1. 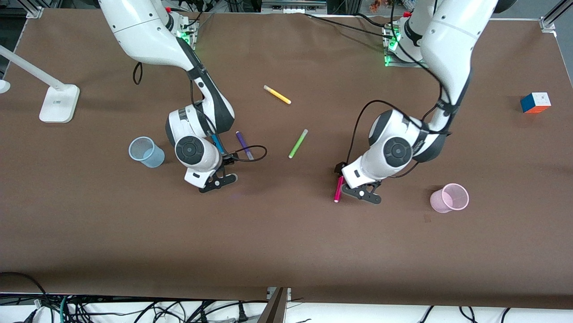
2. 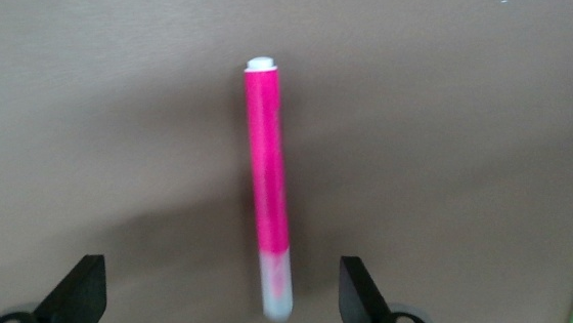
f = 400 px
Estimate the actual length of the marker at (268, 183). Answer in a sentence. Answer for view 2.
I'd put the marker at (268, 183) at 13.5 centimeters.
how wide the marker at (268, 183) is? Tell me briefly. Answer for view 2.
Just about 1.5 centimeters.
